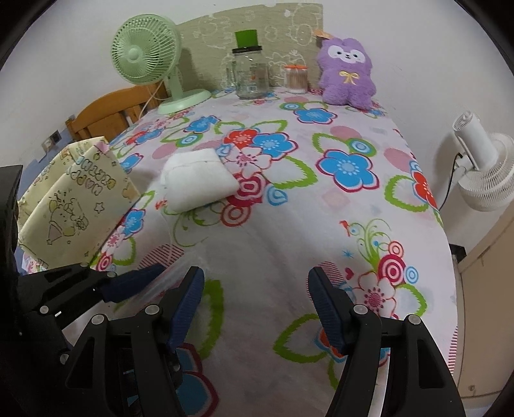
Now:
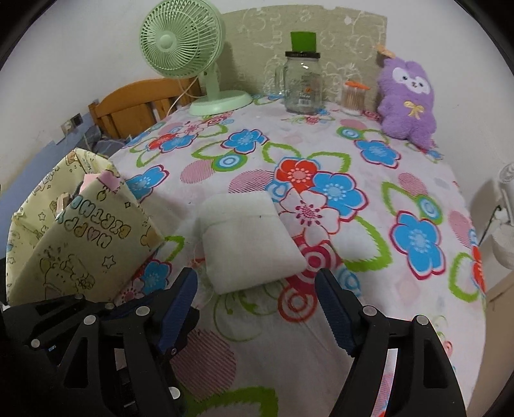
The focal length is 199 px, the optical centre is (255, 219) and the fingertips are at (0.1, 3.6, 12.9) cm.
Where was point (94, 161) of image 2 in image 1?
[88, 143]
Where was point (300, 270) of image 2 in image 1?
[235, 191]
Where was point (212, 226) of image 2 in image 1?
[170, 171]
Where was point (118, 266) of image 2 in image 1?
[106, 212]
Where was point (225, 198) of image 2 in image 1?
[180, 155]
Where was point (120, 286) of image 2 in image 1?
[108, 232]
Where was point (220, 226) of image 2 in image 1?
[175, 170]
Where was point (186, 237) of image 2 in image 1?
[156, 190]
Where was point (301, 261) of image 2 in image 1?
[235, 184]
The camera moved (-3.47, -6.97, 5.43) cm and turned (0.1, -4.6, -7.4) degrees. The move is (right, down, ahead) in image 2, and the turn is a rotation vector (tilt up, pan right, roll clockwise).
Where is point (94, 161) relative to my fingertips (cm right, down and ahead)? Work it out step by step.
Same point in image 1: (88, 143)
Lens distortion: too large to triangulate
Estimated depth ~ 13.6 cm
Right of the camera ~ -15.2 cm
Down from the camera ~ -5.5 cm
From the fingertips = (right, down, depth) - fingertips = (-15.2, -5.5, 13.6) - (0.1, 3.6, 12.9) = (-15.3, -9.1, 0.7) cm
Is that point where the fingertips would close? no
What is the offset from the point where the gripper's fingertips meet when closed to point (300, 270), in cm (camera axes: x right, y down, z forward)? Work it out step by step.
Same point in image 1: (235, 191)
Lens distortion: small
Without the rotation = (235, 191) rotated by (-0.1, 4.6, 7.4) degrees = (255, 190)
Parallax in y = 190 - 270 = -80 px
Pixels from centre = 190 - 219 = -29 px
Depth = (focal length * move down - pixels from centre * move ahead) / parallax = (199 * (-6.97) - (-29) * 5.43) / (-80) = (-1387.03 - (-157.47)) / (-80) = -1229.56 / (-80) = 15.4 cm
Right of the camera ~ 3.7 cm
Down from the camera ~ 4.2 cm
From the fingertips = (right, down, depth) - fingertips = (3.7, 4.2, 15.4) - (0.1, 3.6, 12.9) = (3.6, 0.6, 2.5) cm
Is that point where the fingertips would close? no
